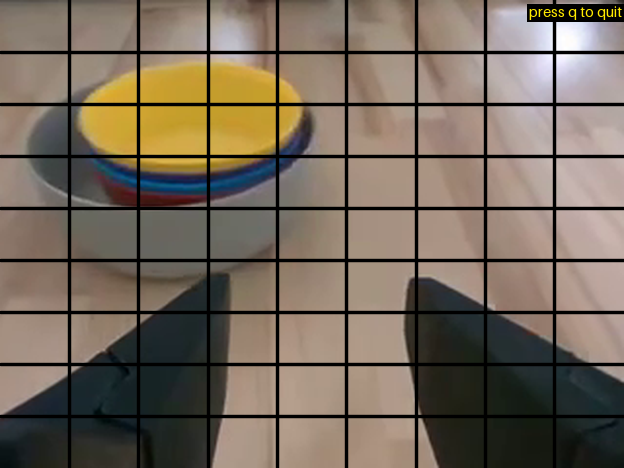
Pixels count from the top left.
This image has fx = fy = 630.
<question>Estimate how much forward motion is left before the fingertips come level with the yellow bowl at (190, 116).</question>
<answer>28.0 centimetres</answer>
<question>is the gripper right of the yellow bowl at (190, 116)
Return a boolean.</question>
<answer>true</answer>
